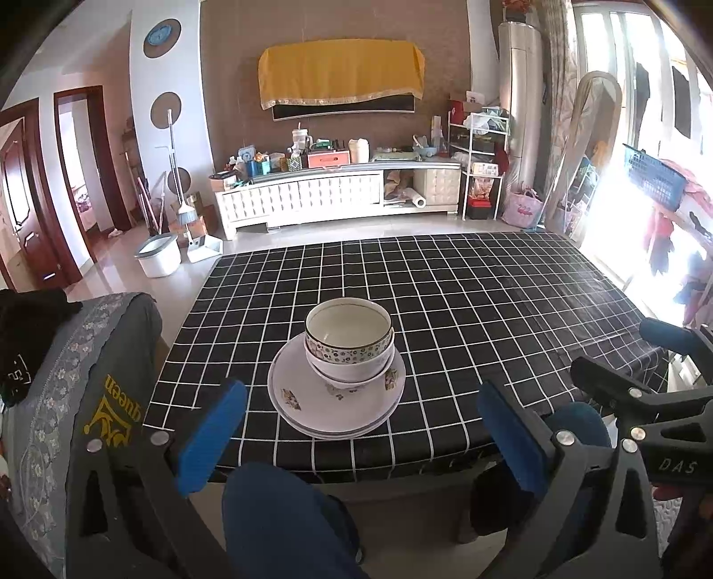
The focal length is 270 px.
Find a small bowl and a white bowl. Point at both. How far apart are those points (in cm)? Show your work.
Small bowl: pixel (345, 330), depth: about 32.8 cm
White bowl: pixel (362, 370), depth: about 30.2 cm
Offset across the image: about 4.8 cm
Depth offset = 32.8 - 30.2 = 2.6 cm
Straight-line distance = sqrt(offset across the image^2 + depth offset^2) = sqrt(4.8^2 + 2.6^2) = 5.5 cm
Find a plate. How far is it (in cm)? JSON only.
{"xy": [323, 409], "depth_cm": 33.5}
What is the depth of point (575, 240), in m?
1.880
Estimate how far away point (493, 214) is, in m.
1.912
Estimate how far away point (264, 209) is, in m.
1.739
